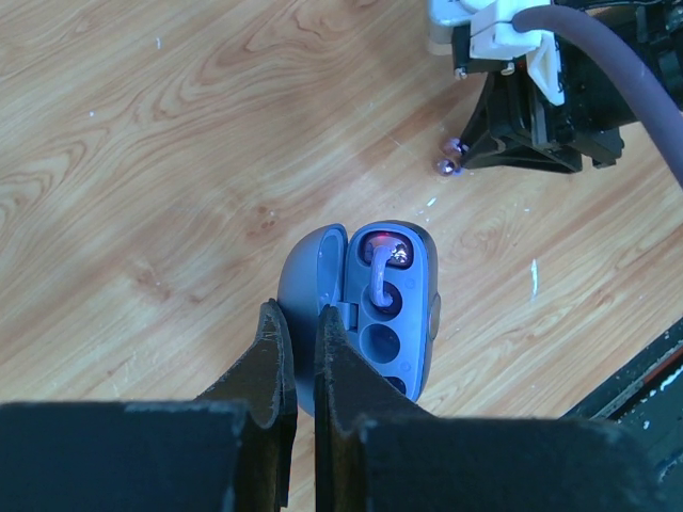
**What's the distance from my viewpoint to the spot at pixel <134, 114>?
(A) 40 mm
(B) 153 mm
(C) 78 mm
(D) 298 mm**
D

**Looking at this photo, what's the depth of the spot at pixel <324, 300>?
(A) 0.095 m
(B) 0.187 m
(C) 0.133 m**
C

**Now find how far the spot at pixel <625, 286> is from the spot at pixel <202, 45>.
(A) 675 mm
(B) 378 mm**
B

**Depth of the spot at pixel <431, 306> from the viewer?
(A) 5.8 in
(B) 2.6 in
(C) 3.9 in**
A

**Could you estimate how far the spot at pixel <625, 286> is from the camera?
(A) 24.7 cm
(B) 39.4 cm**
B

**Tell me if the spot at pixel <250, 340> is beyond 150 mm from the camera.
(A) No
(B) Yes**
B

